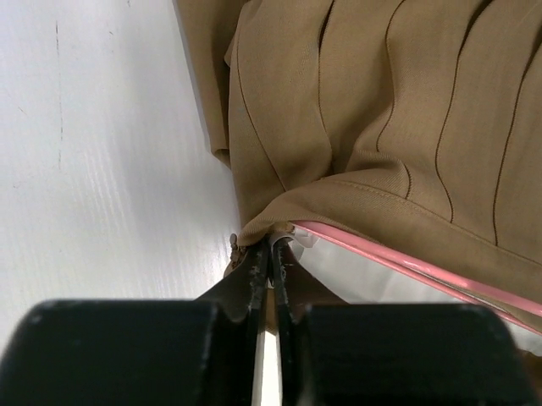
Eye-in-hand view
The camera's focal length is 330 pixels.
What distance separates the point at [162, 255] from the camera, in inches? 7 inches
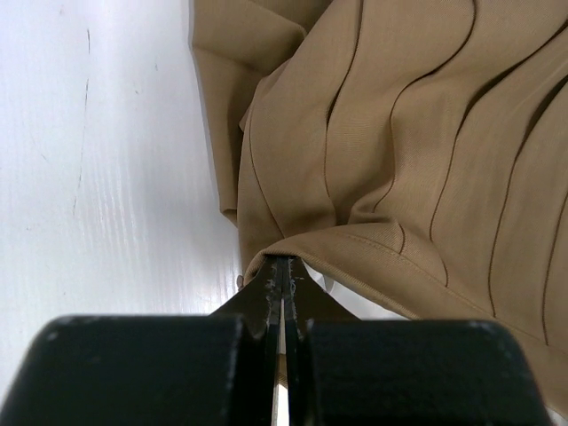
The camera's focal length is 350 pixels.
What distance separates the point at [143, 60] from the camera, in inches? 7 inches
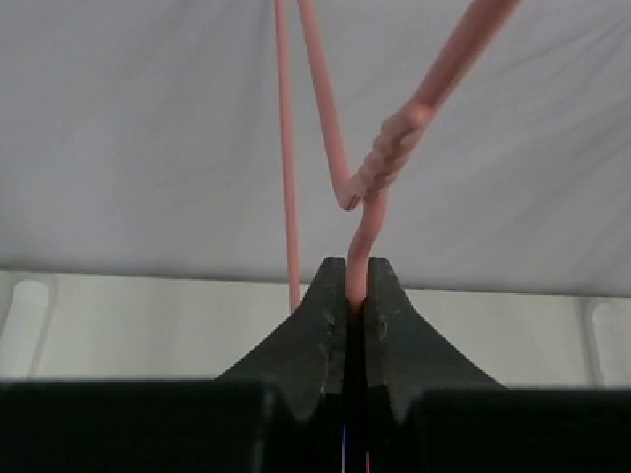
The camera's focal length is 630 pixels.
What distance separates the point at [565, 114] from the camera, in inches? 16 inches
